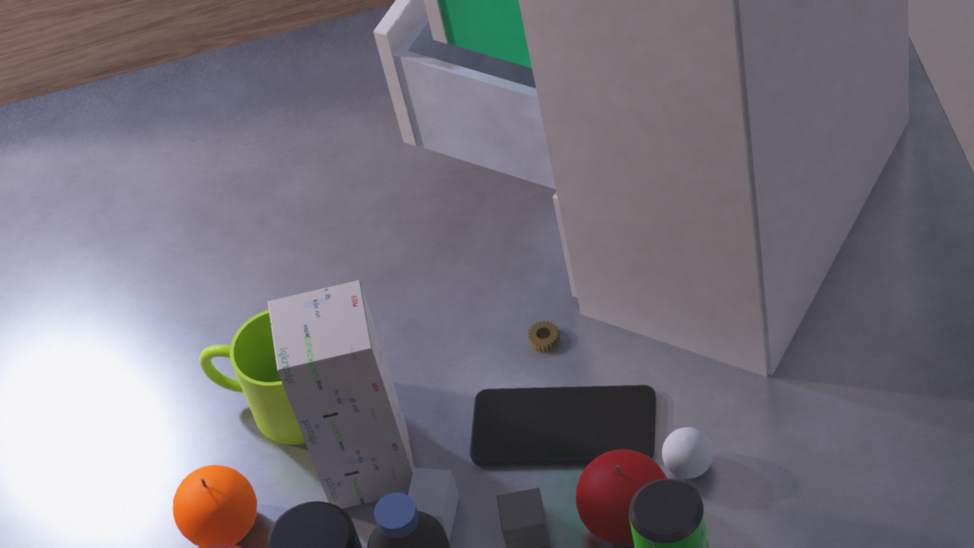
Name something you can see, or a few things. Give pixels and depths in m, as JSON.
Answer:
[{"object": "phone", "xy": [561, 424], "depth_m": 1.782}, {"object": "block", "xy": [435, 495], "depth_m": 1.724}]

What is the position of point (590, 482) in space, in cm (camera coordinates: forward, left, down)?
(168.1, -7.8, 15.8)

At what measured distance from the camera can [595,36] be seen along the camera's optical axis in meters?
1.557

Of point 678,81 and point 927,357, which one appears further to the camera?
point 927,357

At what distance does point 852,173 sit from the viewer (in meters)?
1.823

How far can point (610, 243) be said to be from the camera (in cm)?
175.2

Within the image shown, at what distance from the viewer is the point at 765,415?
176.7 cm

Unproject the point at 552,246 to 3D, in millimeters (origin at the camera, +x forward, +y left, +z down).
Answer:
(1906, -56, -23)

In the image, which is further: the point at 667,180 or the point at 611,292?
the point at 611,292

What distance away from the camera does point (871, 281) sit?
1.832 meters

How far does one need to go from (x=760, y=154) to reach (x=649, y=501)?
0.260m

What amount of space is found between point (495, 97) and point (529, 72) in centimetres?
14.0

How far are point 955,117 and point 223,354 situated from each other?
1555 millimetres

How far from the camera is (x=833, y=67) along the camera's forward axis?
1.689m

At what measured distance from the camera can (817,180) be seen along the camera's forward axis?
1.740 m

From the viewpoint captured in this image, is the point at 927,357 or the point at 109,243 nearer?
the point at 927,357

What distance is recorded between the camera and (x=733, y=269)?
1695 millimetres

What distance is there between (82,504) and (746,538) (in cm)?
54.0
